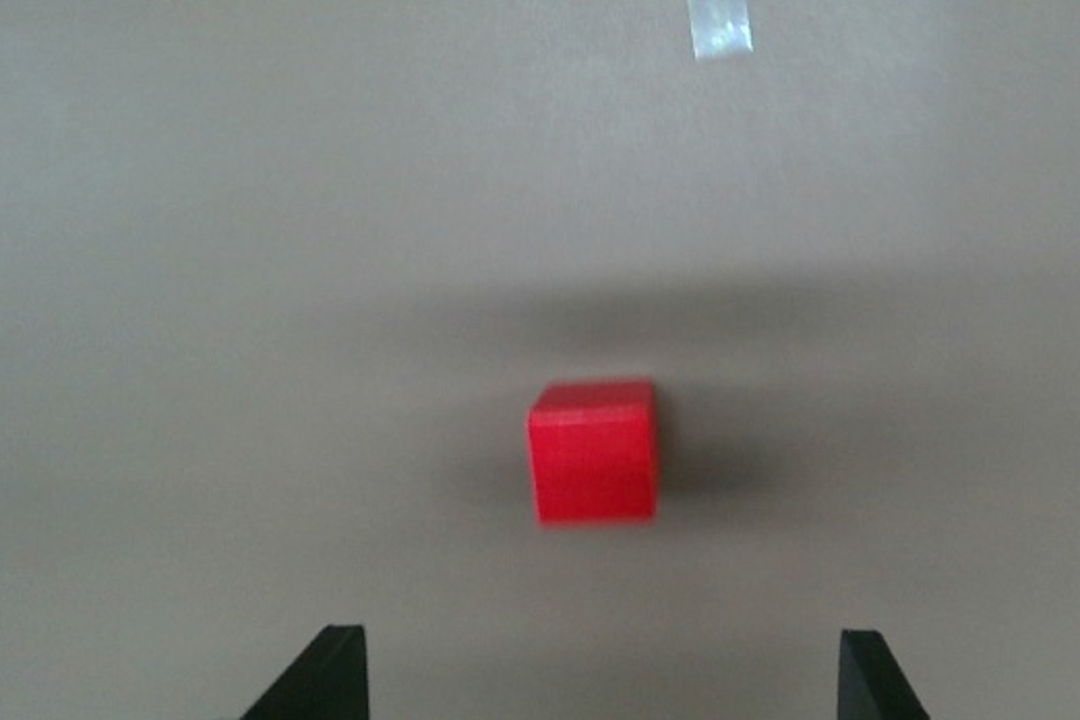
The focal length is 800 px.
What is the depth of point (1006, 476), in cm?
36.6
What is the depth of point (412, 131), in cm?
34.4
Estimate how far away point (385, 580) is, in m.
0.39
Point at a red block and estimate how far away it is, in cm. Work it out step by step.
Position in the image: (592, 429)
Endpoints: (529, 455), (657, 449)
Span in pixels = √((657 - 529)² + (455 - 449)²) = 128 px
Real span ≈ 5.2 cm
Depth = focal length · real span / span in pixels = 800 · 5.2 / 128 = 32.5 cm
